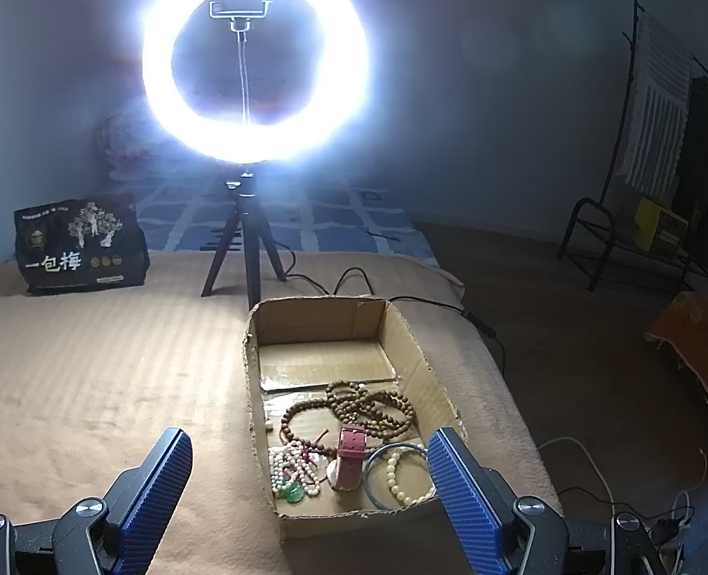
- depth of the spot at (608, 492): 24.3 inches
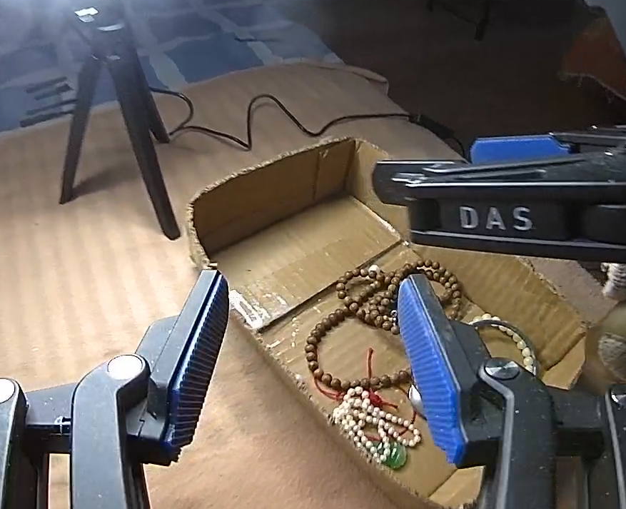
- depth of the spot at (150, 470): 9.0 inches
